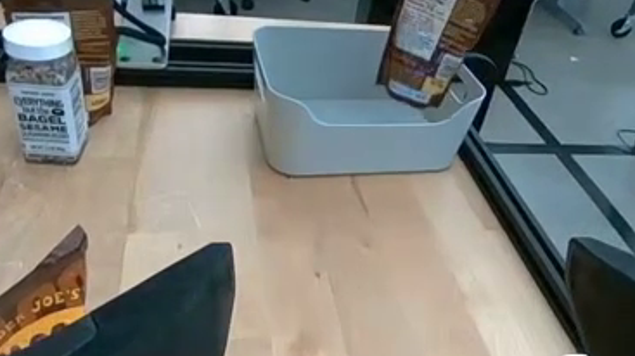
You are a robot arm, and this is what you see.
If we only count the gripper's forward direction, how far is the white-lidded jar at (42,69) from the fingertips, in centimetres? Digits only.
30.3

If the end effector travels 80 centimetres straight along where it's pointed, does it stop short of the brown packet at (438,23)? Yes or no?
no

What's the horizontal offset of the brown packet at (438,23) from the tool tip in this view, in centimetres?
right 6.8

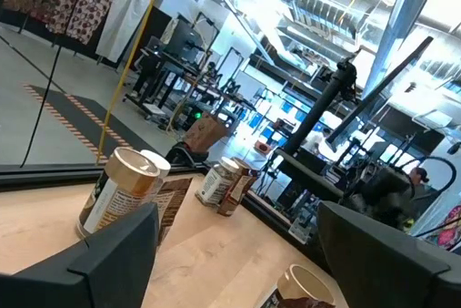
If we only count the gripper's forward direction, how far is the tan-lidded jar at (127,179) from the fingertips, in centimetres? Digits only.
19.4

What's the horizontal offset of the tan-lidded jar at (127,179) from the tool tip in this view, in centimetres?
left 9.6

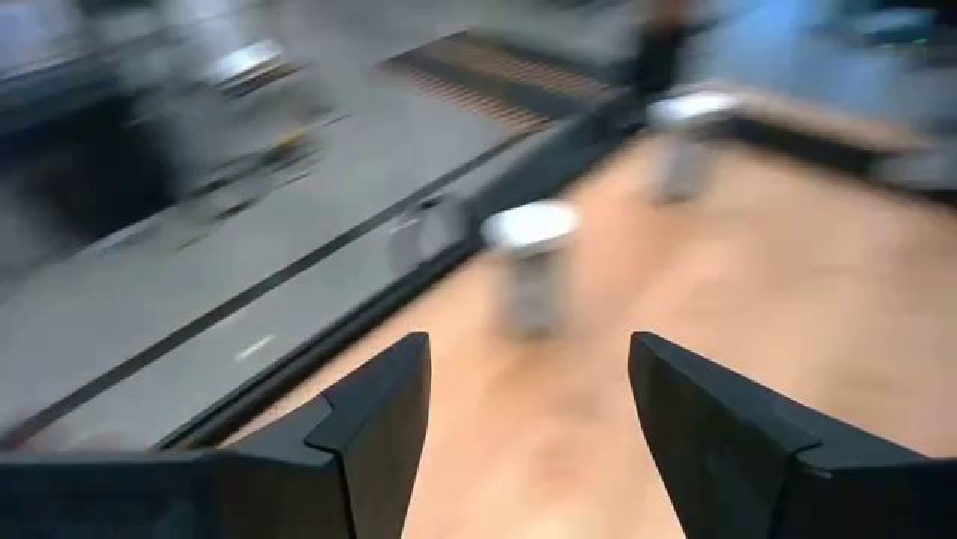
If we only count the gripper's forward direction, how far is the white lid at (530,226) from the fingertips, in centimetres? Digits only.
24.9

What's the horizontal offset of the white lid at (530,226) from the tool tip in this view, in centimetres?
right 2.4

